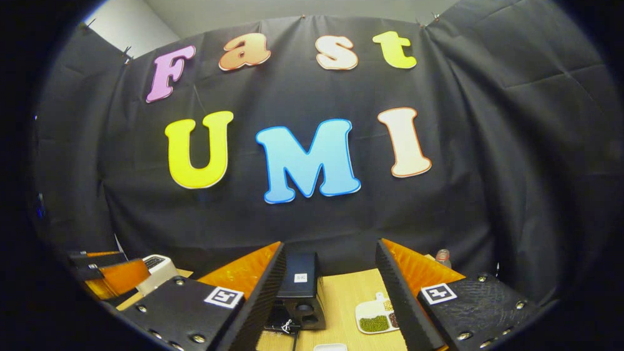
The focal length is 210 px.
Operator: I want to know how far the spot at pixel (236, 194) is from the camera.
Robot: Looks like 0.685 m.
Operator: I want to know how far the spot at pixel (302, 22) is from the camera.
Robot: Looks like 0.702 m.
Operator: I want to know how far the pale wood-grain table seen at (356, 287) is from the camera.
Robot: Looks like 0.545 m.
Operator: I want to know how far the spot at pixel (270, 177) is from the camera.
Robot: Looks like 0.690 m.
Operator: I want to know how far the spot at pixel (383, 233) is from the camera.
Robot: Looks like 0.678 m.
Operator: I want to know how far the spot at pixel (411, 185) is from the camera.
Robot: Looks like 0.703 m.
